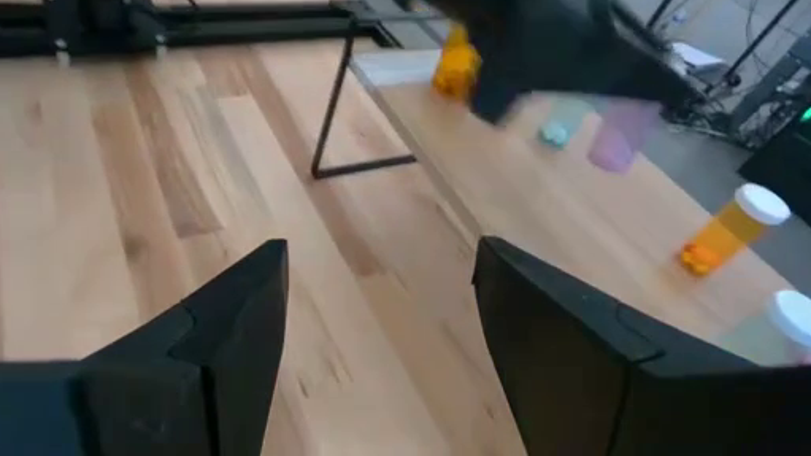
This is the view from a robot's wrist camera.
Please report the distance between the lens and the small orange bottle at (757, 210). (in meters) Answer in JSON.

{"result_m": 0.290}

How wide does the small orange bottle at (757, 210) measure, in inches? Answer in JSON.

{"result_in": 0.9}

